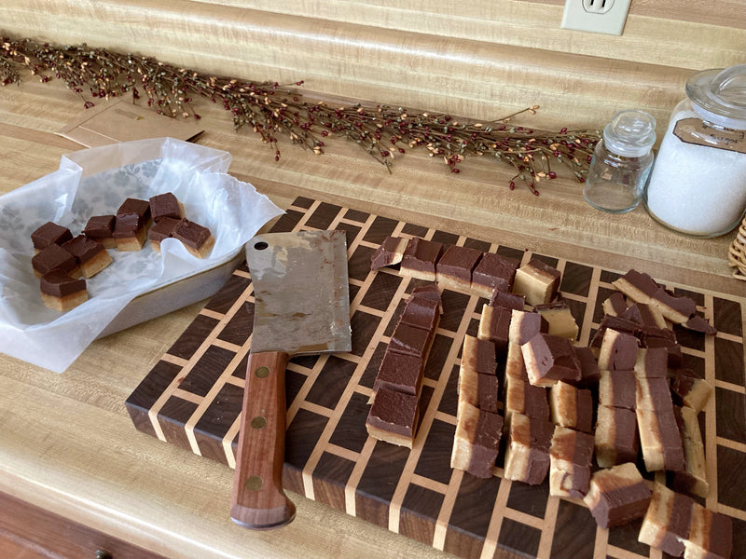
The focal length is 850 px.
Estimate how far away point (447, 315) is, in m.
0.692
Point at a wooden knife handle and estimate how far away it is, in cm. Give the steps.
Location: (262, 446)
Edge pixels: (258, 528), (268, 351)
Size in pixels = sqrt((268 - 258)^2 + (528 - 351)^2) = 177 px
Physical size: about 12.1 cm
Depth = focal length * physical size / size in pixels = 850 * 12.1 / 177 = 58.1 cm
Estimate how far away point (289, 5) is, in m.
0.928
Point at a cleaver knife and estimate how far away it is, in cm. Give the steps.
Location: (278, 337)
Edge pixels: (247, 527), (311, 231)
Size in pixels = sqrt((311 - 247)^2 + (527 - 231)^2) = 303 px
Physical size: about 23.8 cm
Depth = focal length * physical size / size in pixels = 850 * 23.8 / 303 = 66.8 cm
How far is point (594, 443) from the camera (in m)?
0.574
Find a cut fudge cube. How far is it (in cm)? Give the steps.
Location: (617, 496)
Edge pixels: (593, 515), (642, 476)
Size in pixels = sqrt((642 - 593)^2 + (515 - 476)^2) = 63 px
Physical size: about 4.0 cm
Depth = focal length * physical size / size in pixels = 850 * 4.0 / 63 = 54.0 cm
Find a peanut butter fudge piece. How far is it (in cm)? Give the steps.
Location: (476, 441)
Edge pixels: (475, 475), (477, 408)
Size in pixels = sqrt((477 - 475)^2 + (475 - 408)^2) = 67 px
Physical size: about 4.6 cm
Depth = focal length * physical size / size in pixels = 850 * 4.6 / 67 = 58.4 cm
